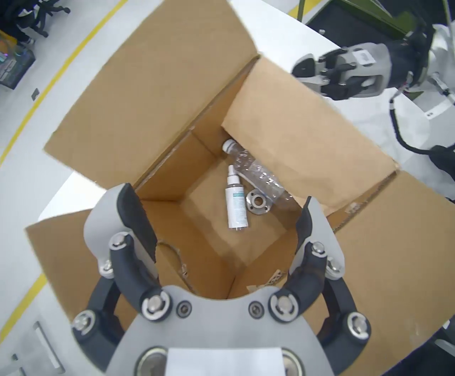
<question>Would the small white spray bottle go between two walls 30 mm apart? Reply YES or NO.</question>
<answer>NO.</answer>
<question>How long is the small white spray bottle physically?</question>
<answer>135 mm.</answer>
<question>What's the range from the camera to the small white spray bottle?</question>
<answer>347 mm.</answer>
